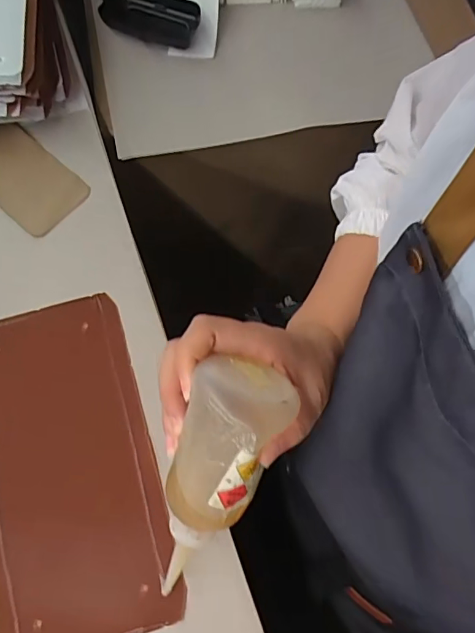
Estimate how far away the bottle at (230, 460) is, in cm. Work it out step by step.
Edge pixels: (226, 355), (165, 596)
True size: about 14.8 cm
Size in pixels = sqrt((226 - 165)^2 + (596 - 355)^2) = 249 px
Focal length: about 490 px
Distance = focal length * true size / size in pixels = 490 * 14.8 / 249 = 29.1 cm
